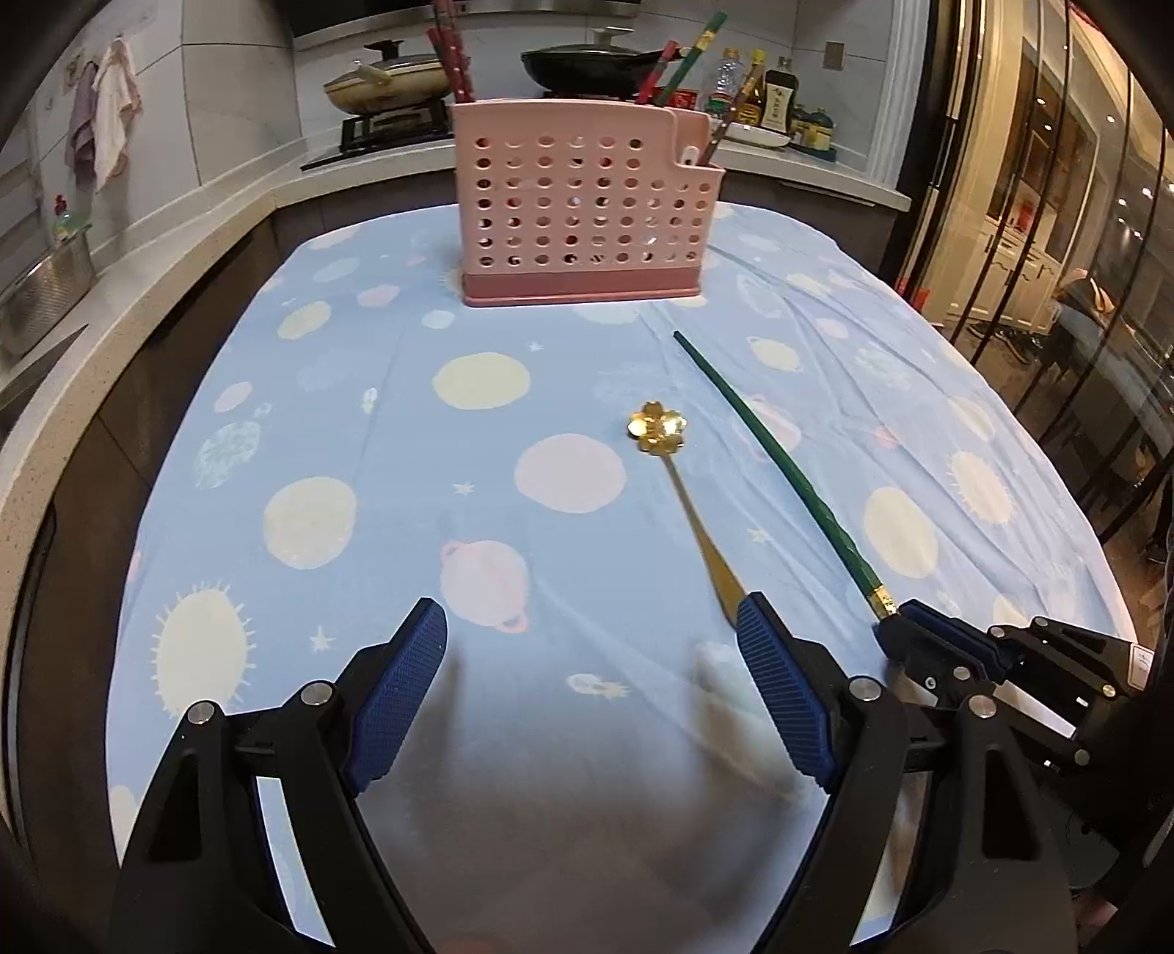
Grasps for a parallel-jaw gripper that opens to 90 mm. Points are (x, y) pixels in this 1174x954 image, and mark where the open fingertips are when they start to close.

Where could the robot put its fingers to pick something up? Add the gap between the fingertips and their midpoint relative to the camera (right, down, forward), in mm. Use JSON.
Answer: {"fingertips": [[607, 420], [702, 443]], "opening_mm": 48, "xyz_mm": [33, -22, 220]}

